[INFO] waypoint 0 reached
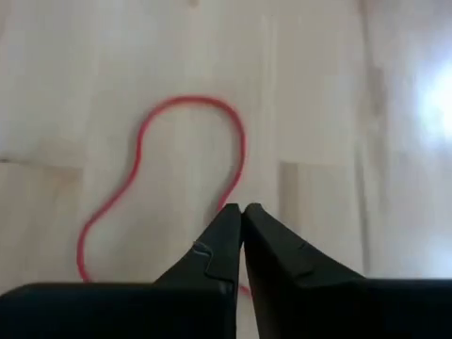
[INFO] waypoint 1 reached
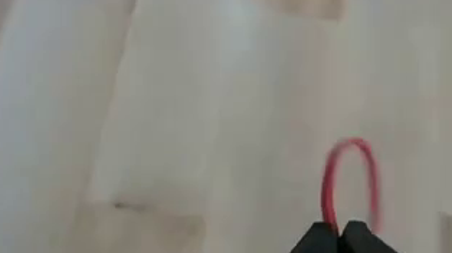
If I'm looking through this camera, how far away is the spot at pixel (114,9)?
That's 21 cm.
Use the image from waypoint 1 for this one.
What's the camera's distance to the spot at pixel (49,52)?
The camera is 20 cm from the spot at pixel (49,52).
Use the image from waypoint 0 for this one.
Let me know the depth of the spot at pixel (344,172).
The spot at pixel (344,172) sits about 16 cm away.
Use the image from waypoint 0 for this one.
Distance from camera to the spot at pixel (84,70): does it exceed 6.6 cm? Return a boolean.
true
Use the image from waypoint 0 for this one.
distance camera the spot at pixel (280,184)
Maybe 15 cm.
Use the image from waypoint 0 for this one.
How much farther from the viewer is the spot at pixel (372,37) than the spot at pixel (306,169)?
Just about 3 cm.
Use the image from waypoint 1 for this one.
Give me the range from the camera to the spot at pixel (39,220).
17 cm.
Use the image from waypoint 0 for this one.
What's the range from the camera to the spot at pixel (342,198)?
I'd say 15 cm.
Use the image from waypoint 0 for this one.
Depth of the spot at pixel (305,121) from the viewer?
16 cm or so.
